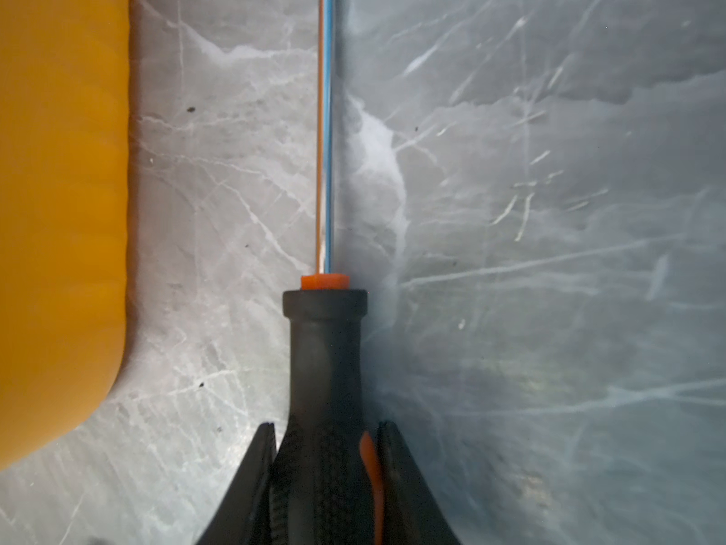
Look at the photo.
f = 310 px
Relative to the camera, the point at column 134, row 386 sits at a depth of 11.8 cm.
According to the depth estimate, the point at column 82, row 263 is 9.2 cm from the camera.
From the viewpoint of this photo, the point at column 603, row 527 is 9.1 cm away.
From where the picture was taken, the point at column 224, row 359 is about 11.0 cm away.
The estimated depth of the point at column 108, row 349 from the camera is 10.3 cm.
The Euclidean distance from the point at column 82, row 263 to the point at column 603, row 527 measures 17.1 cm.
